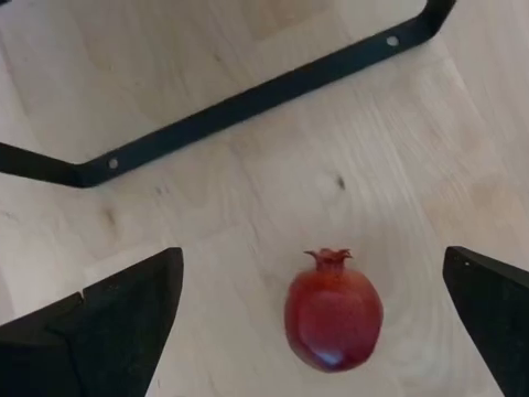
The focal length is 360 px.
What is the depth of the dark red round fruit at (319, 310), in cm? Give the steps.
Actual size ~ 4.3 cm
Edge pixels: (284, 310), (382, 310)
Apparent size = 382 - 284 = 98 px
Distance = focal length * actual size / apparent size = 360 * 4.3 / 98 = 15.8 cm
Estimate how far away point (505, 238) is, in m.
0.184
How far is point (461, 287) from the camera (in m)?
0.098
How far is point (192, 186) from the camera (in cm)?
20.0
